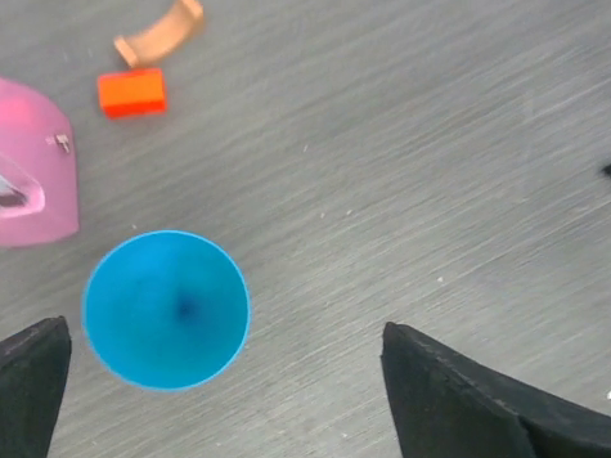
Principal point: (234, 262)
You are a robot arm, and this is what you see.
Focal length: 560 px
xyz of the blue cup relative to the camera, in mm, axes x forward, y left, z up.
(363, 43, -20)
